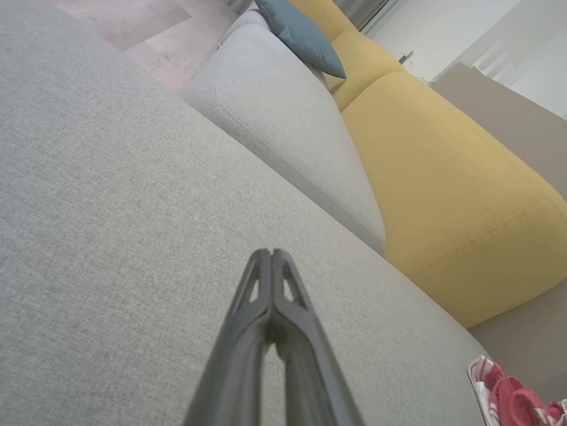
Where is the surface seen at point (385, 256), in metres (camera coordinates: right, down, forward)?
(0.263, 0.113, 0.849)

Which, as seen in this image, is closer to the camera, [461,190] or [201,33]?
[461,190]

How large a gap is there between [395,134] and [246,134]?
2.387 ft

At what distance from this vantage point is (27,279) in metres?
0.152

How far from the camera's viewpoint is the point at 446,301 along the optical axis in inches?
31.45

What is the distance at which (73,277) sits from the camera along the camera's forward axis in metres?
0.168

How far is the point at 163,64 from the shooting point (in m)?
1.342

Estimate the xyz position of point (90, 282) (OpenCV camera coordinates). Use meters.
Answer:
(-0.106, 0.038, 0.172)

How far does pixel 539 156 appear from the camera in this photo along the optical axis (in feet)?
3.463

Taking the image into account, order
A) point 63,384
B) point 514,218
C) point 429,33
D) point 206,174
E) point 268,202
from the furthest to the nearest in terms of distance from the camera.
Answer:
point 429,33
point 514,218
point 268,202
point 206,174
point 63,384

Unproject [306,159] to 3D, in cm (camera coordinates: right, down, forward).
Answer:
(4.6, -11.0, 68.4)

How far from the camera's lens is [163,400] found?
6.42 inches

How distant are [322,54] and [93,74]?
1549mm

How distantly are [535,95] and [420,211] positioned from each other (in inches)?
48.72

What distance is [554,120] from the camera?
109.5 cm

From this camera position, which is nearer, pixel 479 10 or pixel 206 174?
pixel 206 174

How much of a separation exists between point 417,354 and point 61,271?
381 mm

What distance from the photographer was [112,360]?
15.8cm

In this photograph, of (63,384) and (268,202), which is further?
(268,202)

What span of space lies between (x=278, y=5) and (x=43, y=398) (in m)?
1.856

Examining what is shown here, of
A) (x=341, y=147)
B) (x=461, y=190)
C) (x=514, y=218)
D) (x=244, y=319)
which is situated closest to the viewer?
(x=244, y=319)

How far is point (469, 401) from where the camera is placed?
41.4cm

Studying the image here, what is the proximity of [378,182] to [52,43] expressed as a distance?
928mm
